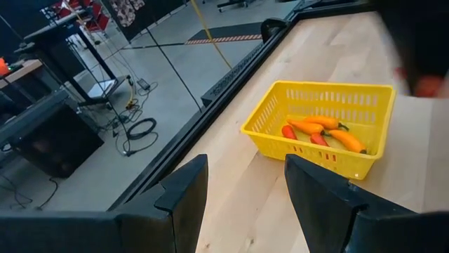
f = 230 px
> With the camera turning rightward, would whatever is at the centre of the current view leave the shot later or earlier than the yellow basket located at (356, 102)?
earlier
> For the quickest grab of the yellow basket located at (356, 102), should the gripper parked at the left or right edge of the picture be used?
right
